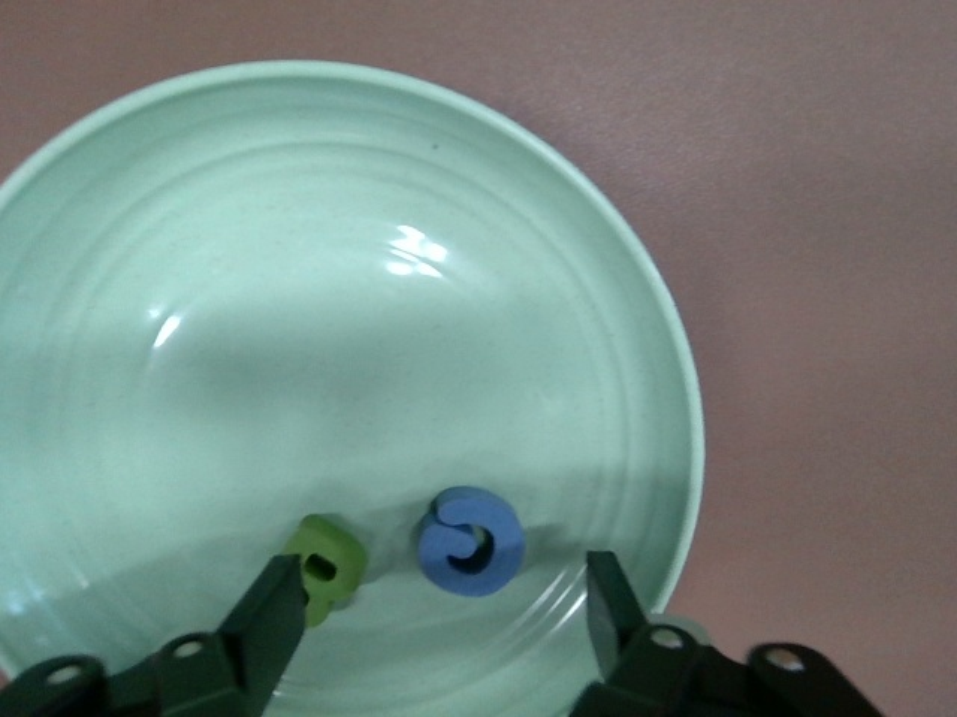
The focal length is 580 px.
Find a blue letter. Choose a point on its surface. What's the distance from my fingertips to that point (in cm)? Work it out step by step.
Where the fingertips would meet: at (443, 571), depth: about 16.4 cm
Blue letter: at (471, 544), depth: about 16.8 cm
Forward = object depth - fingertip depth = 16.8 - 16.4 = 0.4 cm
Right of the fingertips: about 0.8 cm
Down from the fingertips: about -0.6 cm
Total distance = sqrt(forward^2 + right^2 + down^2) = sqrt(0.4^2 + 0.8^2 + (-0.6)^2) = 1.1 cm
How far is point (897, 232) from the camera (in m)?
0.166
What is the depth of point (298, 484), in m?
0.169
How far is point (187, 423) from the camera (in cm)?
16.5
